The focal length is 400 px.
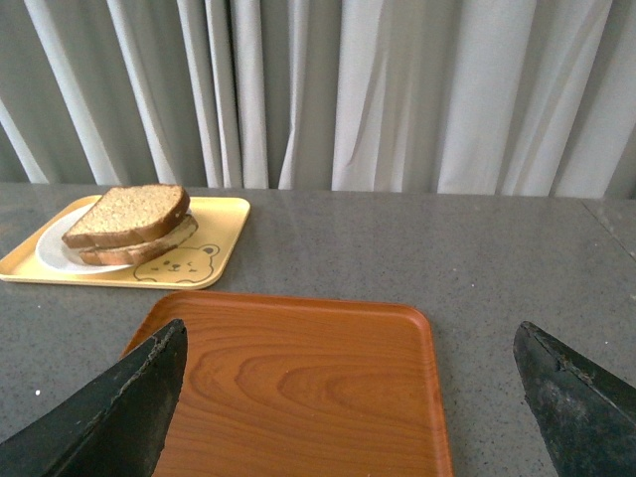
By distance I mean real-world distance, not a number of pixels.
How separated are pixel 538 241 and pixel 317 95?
0.396 meters

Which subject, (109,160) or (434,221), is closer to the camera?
(434,221)

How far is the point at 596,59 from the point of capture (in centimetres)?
53.8

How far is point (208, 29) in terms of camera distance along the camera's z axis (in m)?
0.566

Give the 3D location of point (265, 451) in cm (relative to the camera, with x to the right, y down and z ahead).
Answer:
(-4.2, 16.7, 31.4)

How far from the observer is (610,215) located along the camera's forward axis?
2.027 ft

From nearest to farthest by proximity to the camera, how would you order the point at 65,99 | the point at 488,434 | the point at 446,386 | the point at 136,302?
the point at 488,434, the point at 446,386, the point at 136,302, the point at 65,99

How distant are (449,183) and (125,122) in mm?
574

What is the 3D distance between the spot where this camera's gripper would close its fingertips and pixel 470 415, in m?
0.297

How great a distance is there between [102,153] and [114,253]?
30.3cm

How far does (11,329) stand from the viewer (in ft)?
1.432

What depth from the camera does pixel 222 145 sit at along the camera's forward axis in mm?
669

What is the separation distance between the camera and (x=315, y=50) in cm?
58.6

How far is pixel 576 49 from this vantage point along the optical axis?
0.511 m

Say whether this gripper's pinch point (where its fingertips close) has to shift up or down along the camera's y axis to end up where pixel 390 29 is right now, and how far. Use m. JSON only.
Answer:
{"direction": "up", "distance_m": 0.313}

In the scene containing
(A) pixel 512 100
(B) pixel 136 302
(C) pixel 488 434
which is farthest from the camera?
(A) pixel 512 100

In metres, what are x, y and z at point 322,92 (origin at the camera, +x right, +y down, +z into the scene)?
(0.007, -0.237, 0.623)

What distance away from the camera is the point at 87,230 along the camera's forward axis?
0.495 meters

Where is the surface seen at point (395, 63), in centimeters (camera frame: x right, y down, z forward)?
(11.0, -25.8, 56.3)

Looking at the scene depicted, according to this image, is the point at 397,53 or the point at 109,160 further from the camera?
the point at 109,160

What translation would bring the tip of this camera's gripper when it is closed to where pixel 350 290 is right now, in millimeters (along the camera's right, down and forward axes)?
(31, 34, 377)

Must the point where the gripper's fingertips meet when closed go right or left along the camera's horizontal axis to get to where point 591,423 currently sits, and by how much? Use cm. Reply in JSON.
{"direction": "right", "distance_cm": 4.4}

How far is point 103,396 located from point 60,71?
727 millimetres

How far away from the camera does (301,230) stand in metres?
0.593

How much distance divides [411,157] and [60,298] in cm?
54.4

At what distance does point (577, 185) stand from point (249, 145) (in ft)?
1.783

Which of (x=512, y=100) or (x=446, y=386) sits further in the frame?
(x=512, y=100)
